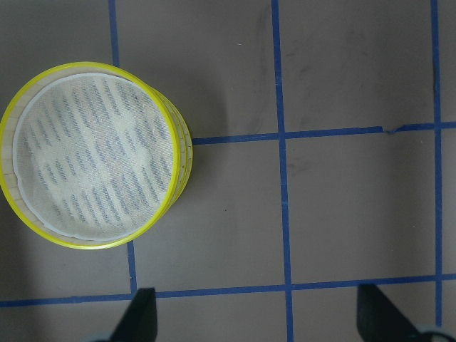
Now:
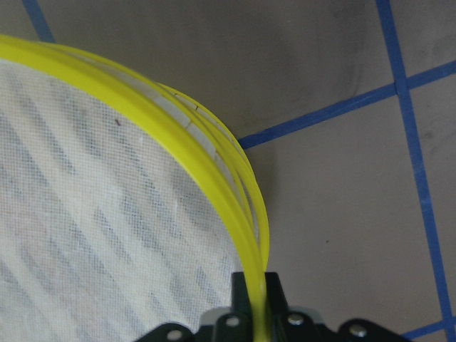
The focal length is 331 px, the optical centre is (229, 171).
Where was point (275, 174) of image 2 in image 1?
[206, 162]
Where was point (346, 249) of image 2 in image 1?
[235, 218]
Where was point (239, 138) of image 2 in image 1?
[193, 138]
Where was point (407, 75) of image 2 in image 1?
[285, 131]
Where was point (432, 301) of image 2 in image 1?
[280, 269]
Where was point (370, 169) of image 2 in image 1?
[257, 175]
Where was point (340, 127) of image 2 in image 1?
[246, 148]
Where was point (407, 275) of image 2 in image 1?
[267, 246]
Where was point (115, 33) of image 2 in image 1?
[148, 71]
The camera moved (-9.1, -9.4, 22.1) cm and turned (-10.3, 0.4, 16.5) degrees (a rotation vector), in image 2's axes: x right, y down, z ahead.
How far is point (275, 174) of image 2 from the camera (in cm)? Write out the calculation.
Same point in image 1: (206, 162)
Lens distortion: small
With the camera's turn undone = (206, 162) rotated by (10.3, -0.4, -16.5) degrees = (193, 110)
Disparity in x = 193 - 275 = -82 px
Pixels from centre = 193 - 229 = -36 px
Depth = (focal length * move right - pixels from centre * move ahead) / disparity = (331 * (-9.1) - (-36) * 22.1) / (-82) = (-3012.1 - (-795.6)) / (-82) = -2216.5 / (-82) = 27.0 cm
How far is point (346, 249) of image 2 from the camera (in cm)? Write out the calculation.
Same point in image 1: (235, 218)
Lens distortion: small
With the camera's turn undone = (235, 218) rotated by (10.3, -0.4, -16.5) degrees = (237, 156)
Disparity in x = 237 - 346 = -109 px
Pixels from centre = 237 - 229 = 8 px
Depth = (focal length * move right - pixels from centre * move ahead) / disparity = (331 * (-9.1) - 8 * 22.1) / (-109) = (-3012.1 - 176.8) / (-109) = -3188.9 / (-109) = 29.3 cm
